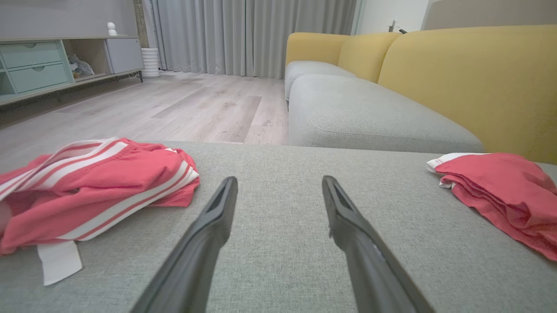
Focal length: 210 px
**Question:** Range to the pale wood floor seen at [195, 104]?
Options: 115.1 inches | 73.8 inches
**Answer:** 73.8 inches

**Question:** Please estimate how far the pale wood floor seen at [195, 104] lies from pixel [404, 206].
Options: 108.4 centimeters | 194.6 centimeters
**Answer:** 194.6 centimeters

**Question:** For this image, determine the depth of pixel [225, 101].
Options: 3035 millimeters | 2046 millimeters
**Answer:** 2046 millimeters

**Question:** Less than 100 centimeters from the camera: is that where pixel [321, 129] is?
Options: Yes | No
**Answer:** Yes

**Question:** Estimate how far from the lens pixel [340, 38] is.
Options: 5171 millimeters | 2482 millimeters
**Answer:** 2482 millimeters

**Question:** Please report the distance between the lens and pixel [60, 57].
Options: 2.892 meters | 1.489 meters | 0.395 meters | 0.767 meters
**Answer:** 1.489 meters

